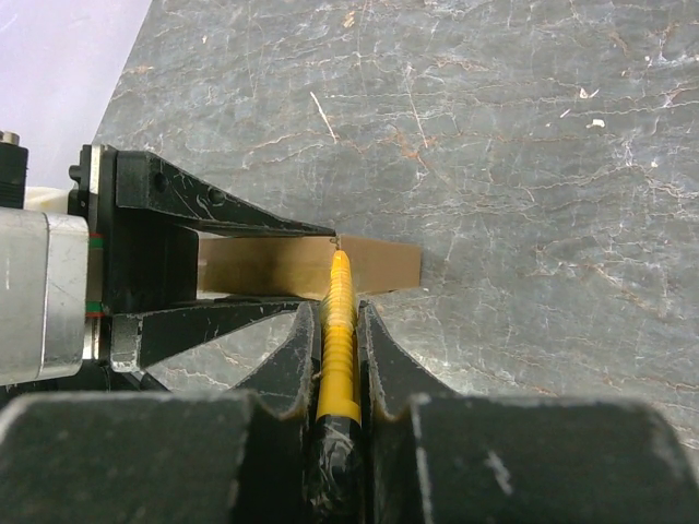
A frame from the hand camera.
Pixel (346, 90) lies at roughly 0.400 metres from the camera.
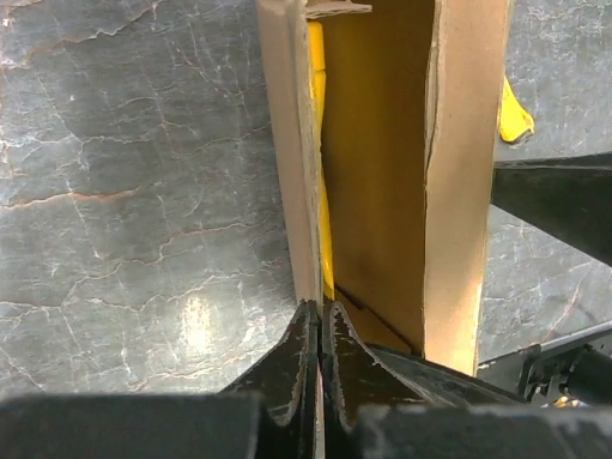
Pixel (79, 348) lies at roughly 0.258 metres from the camera.
